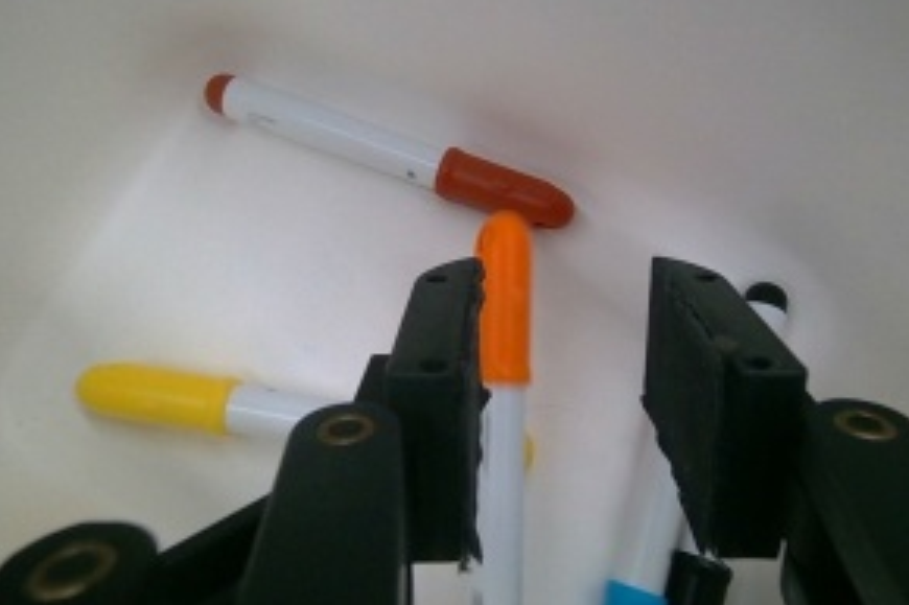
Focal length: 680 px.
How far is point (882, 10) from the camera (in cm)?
13.7
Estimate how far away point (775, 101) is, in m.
0.170
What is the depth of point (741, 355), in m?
0.077
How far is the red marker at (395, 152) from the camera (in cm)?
23.5
